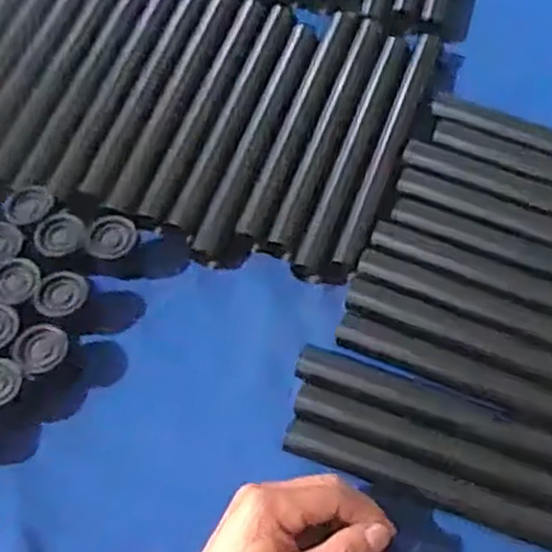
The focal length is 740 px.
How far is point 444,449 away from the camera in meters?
0.461

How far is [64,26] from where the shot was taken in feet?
2.382

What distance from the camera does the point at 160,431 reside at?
0.540 m

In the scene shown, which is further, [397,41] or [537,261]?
[397,41]

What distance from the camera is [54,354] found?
55.0 cm

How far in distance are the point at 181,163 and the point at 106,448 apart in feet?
0.739

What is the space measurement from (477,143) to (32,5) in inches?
16.12

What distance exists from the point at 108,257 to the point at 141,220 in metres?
0.038

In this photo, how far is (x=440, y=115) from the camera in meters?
0.599

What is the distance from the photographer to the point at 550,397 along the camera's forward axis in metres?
0.469

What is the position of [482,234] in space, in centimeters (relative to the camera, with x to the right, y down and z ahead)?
(15.3, -3.0, 54.9)

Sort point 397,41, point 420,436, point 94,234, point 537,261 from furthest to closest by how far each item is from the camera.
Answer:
point 397,41 → point 94,234 → point 537,261 → point 420,436

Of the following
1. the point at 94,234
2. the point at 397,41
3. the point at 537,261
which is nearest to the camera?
the point at 537,261

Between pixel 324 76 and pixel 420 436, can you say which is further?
pixel 324 76

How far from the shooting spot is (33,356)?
547 millimetres

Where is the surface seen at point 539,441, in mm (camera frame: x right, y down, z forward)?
(169, 105, 448)

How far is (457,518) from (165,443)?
0.703 ft

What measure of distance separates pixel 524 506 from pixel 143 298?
311 mm

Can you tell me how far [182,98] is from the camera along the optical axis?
2.142ft

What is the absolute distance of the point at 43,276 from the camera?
0.574 m

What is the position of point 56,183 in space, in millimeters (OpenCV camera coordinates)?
(-159, -62, 628)

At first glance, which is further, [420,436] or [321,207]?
[321,207]

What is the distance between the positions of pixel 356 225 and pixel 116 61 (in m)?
0.256
